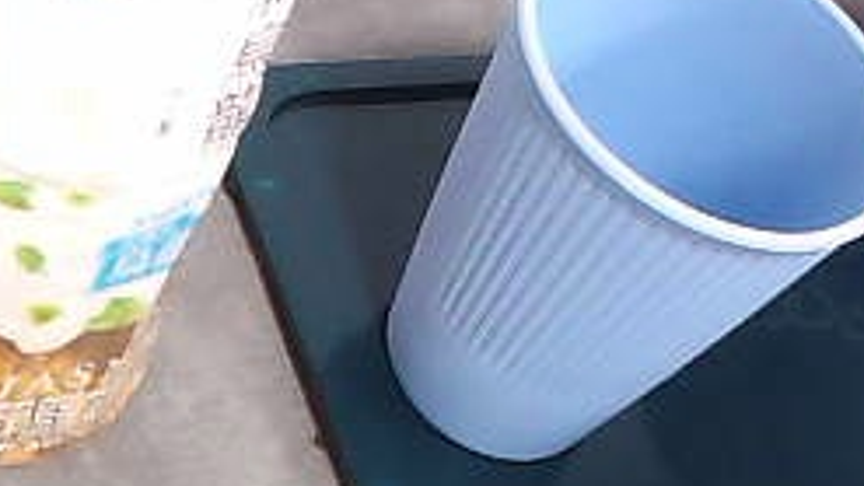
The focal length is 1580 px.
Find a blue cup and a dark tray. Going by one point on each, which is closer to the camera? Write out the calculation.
Blue cup: pixel (687, 127), depth ≈ 35.0 cm
Dark tray: pixel (855, 431), depth ≈ 40.9 cm
Comparison: 35.0 < 40.9
Closer: blue cup
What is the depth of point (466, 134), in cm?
32.2
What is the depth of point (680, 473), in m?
0.384
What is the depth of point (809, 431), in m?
0.404
